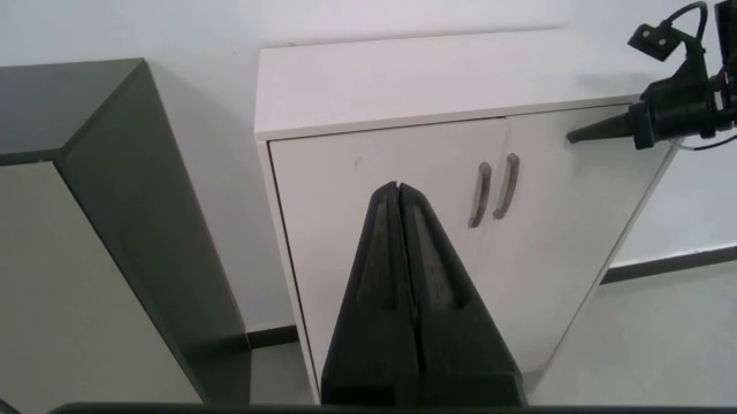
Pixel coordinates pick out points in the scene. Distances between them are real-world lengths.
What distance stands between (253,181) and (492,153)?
1.435 ft

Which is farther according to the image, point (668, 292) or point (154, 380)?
point (668, 292)

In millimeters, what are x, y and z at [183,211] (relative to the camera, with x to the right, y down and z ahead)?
(-292, -4, 617)

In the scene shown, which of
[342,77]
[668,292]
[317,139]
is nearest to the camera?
[317,139]

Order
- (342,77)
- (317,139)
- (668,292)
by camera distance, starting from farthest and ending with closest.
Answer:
(668,292), (342,77), (317,139)

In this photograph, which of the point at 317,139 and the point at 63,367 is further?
the point at 63,367

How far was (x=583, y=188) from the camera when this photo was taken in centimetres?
46.8

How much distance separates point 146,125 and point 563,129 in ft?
1.70

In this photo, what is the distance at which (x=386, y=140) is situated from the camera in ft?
1.19

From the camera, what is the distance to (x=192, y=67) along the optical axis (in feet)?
1.81

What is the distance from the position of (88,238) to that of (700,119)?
1.911 ft

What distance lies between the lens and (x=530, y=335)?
0.70 meters

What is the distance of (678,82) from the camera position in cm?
33.9

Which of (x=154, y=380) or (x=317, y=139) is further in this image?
(x=154, y=380)

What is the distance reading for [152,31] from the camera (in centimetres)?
51.5

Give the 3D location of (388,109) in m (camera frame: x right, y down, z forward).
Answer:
(0.023, -0.100, 0.366)

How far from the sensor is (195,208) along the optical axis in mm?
669

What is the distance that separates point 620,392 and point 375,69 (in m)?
0.98

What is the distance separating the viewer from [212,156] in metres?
0.64

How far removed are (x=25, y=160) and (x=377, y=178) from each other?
30.6 centimetres

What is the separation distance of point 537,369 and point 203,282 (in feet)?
2.32

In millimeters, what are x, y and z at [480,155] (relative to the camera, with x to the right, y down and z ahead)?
(122, -61, 399)

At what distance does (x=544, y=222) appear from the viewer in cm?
49.4
